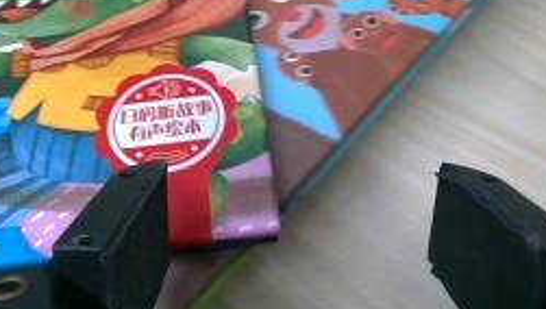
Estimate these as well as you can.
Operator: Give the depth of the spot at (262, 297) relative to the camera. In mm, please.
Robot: 138 mm
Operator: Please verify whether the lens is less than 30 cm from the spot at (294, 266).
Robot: Yes
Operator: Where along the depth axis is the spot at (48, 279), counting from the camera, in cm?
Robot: 6.2 cm
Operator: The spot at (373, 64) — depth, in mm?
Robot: 140 mm
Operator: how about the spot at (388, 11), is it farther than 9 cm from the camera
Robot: Yes
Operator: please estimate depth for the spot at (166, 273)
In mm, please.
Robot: 97 mm
